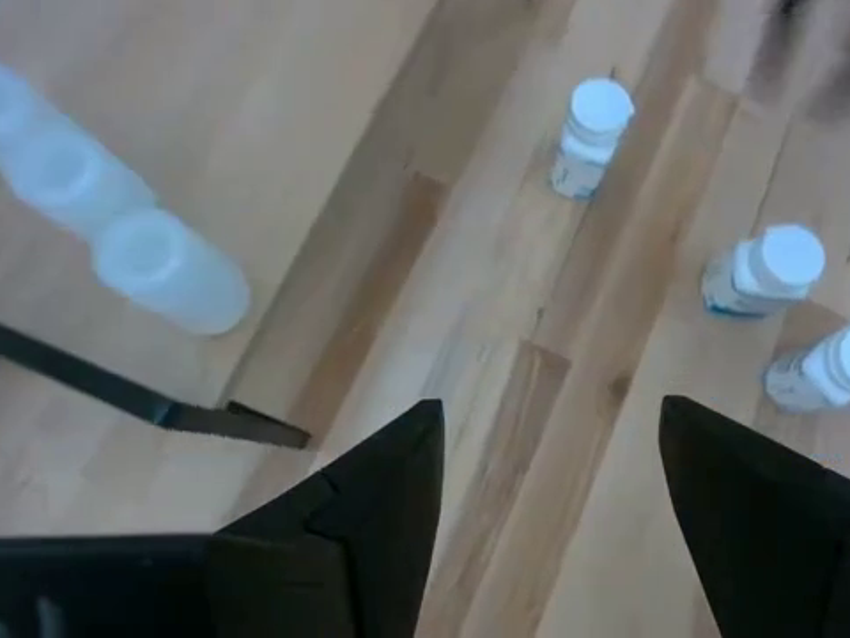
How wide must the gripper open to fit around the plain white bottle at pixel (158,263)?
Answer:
~0.031 m
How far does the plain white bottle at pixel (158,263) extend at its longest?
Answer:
~0.057 m
